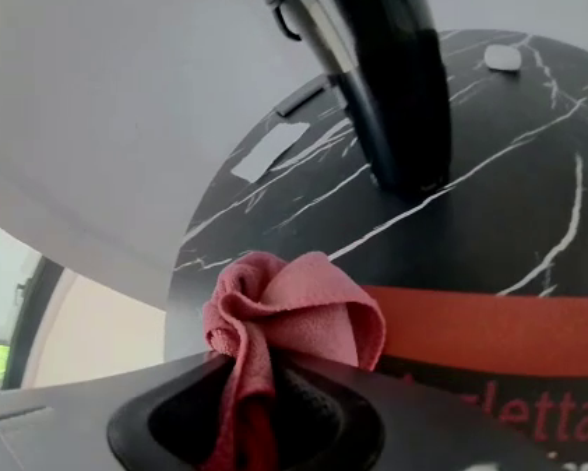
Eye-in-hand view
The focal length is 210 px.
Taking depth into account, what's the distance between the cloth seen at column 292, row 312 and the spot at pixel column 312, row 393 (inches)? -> 1.6 in
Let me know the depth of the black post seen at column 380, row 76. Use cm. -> 10.3 cm
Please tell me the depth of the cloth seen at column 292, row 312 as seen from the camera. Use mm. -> 104 mm
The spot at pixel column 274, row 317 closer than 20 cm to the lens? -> Yes
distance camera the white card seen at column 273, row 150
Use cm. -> 33.6 cm
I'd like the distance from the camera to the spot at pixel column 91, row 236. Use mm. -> 375 mm
